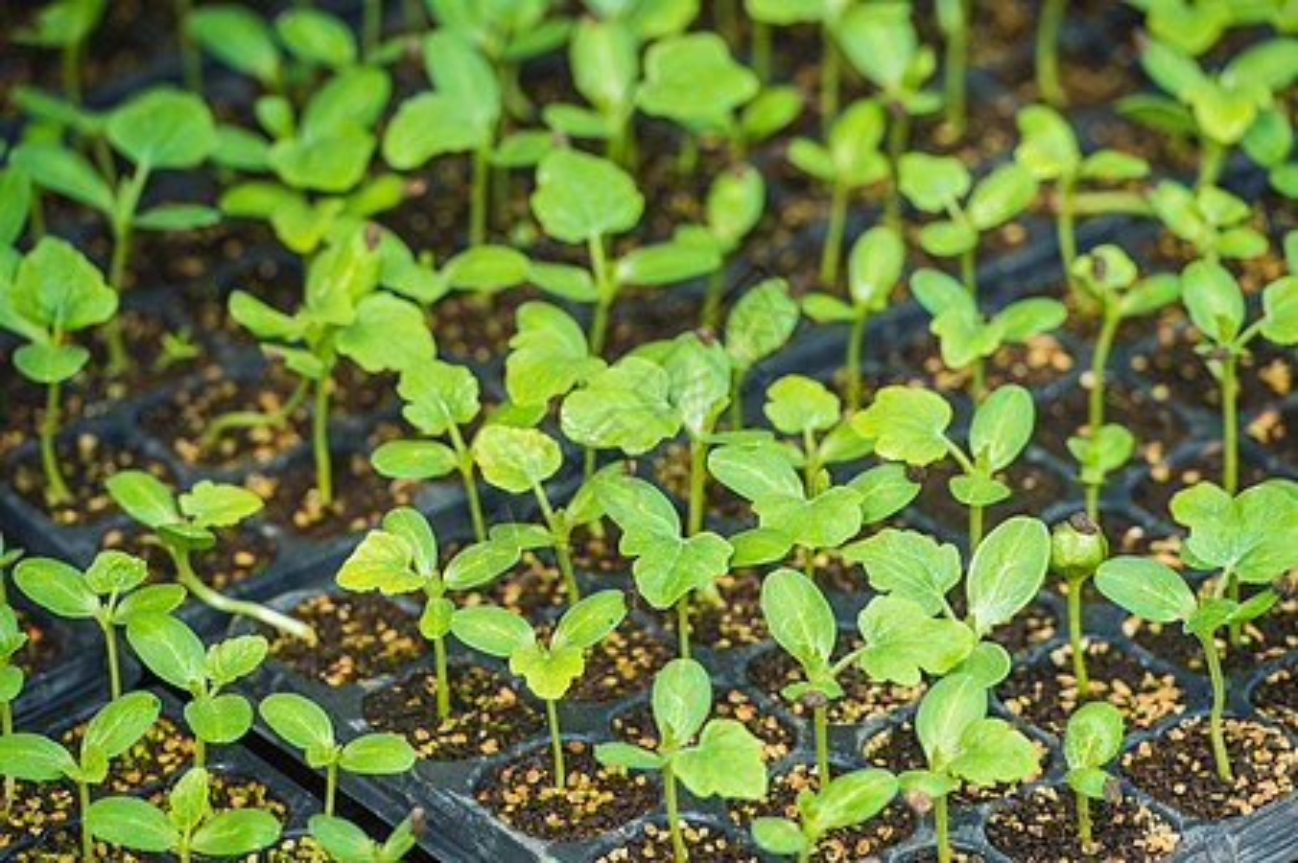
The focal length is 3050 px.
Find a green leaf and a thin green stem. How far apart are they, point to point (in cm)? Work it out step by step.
Green leaf: pixel (1146, 588), depth ~ 69.2 cm
Thin green stem: pixel (1215, 706), depth ~ 69.9 cm
Offset across the image ~ 3.2 cm
Depth offset = 69.9 - 69.2 = 0.7 cm
Straight-line distance = sqrt(offset across the image**2 + depth offset**2) = sqrt(3.2**2 + 0.7**2) = 3.3 cm
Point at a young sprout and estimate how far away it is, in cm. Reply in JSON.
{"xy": [116, 197], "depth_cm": 90.5}
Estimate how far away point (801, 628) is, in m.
0.681
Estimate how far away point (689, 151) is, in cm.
96.1
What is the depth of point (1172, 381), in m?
0.857
